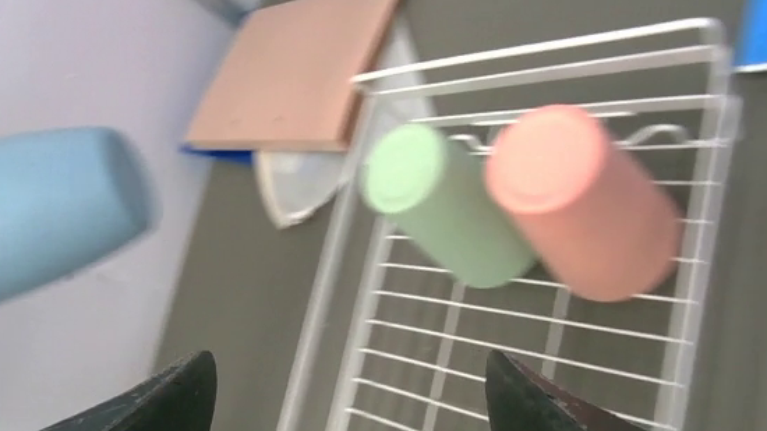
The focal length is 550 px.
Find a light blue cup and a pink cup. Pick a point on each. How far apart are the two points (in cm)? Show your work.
Light blue cup: at (49, 201), depth ~ 24.5 cm
Pink cup: at (582, 200), depth ~ 26.6 cm
Difference across the image ~ 24.9 cm
Depth difference = 26.6 - 24.5 = 2.1 cm
Distance = sqrt(difference across the image**2 + depth difference**2) = sqrt(24.9**2 + 2.1**2) = 25.0 cm
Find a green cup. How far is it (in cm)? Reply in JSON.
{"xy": [421, 180], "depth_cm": 32.2}
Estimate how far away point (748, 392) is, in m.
0.339
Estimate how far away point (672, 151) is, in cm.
40.2
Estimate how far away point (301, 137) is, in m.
0.631
